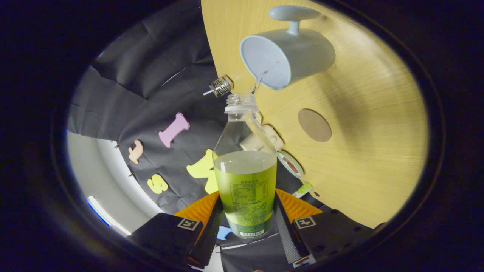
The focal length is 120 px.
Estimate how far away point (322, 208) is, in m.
0.681
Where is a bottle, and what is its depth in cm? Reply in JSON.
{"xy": [244, 159], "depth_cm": 9.8}
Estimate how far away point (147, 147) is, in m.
0.802
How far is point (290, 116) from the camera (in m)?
0.363
